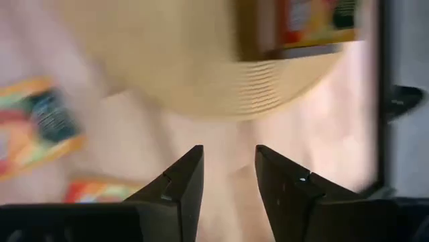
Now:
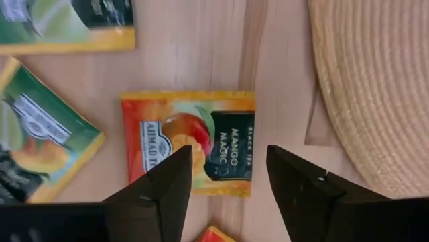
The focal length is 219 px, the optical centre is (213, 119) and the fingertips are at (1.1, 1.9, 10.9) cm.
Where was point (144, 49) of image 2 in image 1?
out of view
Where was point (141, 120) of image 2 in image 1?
out of view
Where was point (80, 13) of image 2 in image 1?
out of view
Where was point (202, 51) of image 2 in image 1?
out of view
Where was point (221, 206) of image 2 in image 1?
[74, 162]
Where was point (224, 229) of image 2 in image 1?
[90, 175]
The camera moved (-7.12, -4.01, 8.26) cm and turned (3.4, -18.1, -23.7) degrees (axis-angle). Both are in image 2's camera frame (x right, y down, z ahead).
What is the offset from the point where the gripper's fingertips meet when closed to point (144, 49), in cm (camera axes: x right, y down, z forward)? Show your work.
Match in image 1: out of view, so can't triangulate
Estimated depth: about 11.8 cm
Right of the camera = (x - centre x) * depth / focal length = (144 - 213) * 11.8 / 219 = -3.7 cm
Down from the camera = (y - centre y) * depth / focal length = (49 - 119) * 11.8 / 219 = -3.8 cm
From the fingertips = (right, down, depth) - fingertips = (-3.7, -3.8, 11.8) - (1.1, 1.9, 10.9) = (-4.8, -5.7, 0.9) cm
Between the fingers? no
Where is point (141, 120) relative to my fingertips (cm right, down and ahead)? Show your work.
Match in image 1: out of view, so can't triangulate
Estimated depth: about 12.2 cm
Right of the camera = (x - centre x) * depth / focal length = (141 - 213) * 12.2 / 219 = -4.0 cm
Down from the camera = (y - centre y) * depth / focal length = (120 - 119) * 12.2 / 219 = 0.1 cm
From the fingertips = (right, down, depth) - fingertips = (-4.0, 0.1, 12.2) - (1.1, 1.9, 10.9) = (-5.1, -1.8, 1.3) cm
Between the fingers? no
